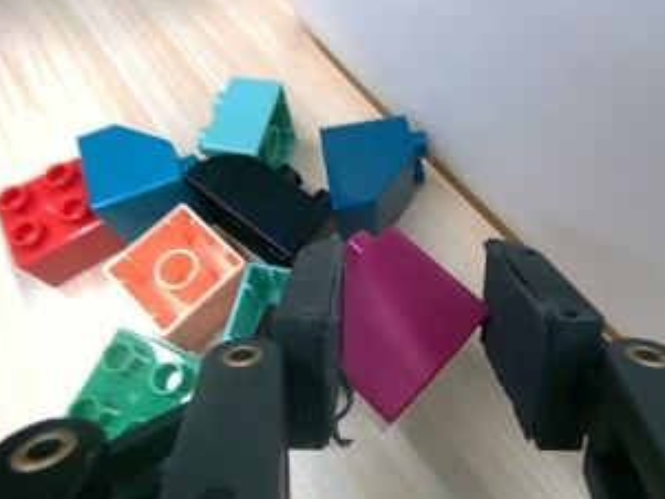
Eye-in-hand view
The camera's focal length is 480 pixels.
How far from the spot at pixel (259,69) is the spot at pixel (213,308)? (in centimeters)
11.7 centimeters
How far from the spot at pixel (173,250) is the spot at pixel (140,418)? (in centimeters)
4.9 centimeters
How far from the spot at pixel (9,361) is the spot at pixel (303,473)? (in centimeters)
10.5 centimeters
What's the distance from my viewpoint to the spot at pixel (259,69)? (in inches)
8.4 inches
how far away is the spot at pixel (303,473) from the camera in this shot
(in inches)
5.5 inches
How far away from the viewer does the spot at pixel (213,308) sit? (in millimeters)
148 millimeters
